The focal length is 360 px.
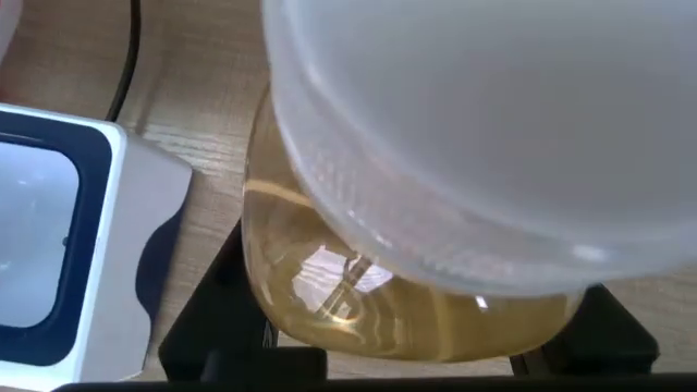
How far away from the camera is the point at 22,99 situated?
20.0 centimetres

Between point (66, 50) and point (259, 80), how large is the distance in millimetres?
113

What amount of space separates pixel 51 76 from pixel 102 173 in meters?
0.11

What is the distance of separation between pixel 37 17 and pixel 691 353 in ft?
1.38

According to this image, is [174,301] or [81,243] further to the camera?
[174,301]

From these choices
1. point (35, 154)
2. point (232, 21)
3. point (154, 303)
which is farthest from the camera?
point (232, 21)

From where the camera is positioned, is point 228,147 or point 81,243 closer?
point 81,243

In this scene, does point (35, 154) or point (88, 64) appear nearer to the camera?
point (35, 154)

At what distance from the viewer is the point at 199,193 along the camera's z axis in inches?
7.79

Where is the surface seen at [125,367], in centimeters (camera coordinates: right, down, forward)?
(-10.4, 8.1, 16.7)

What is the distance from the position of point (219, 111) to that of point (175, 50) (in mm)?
51

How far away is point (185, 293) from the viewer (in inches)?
7.25

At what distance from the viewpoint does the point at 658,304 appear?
200 mm

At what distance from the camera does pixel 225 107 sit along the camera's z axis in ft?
0.69

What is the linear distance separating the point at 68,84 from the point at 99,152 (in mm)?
98

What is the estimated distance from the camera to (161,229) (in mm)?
178

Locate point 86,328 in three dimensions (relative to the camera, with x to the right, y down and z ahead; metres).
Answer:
(-0.104, 0.053, 0.141)

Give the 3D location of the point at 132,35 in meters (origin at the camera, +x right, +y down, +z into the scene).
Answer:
(-0.128, -0.095, 0.210)

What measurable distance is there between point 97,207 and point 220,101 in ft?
0.32

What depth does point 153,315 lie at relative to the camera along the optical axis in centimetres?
18.0

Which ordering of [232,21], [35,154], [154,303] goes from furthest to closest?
1. [232,21]
2. [154,303]
3. [35,154]

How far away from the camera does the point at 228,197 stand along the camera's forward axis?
198mm

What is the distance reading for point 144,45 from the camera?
0.22 metres
